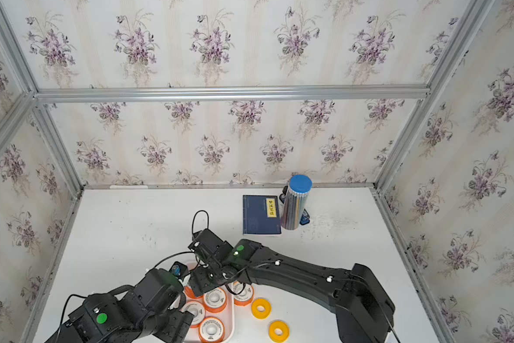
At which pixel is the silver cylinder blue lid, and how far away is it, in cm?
(295, 206), 100.9 cm
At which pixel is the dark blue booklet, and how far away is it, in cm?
(260, 213), 114.0 cm
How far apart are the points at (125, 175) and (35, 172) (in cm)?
31.4
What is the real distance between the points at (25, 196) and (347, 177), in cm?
114.6
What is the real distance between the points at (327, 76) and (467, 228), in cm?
58.9
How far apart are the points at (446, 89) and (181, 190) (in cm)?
91.5
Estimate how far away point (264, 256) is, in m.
0.608
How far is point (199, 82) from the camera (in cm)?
97.2
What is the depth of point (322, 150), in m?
1.178
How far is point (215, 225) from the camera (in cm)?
111.6
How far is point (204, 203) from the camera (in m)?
1.197
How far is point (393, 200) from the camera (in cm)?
121.9
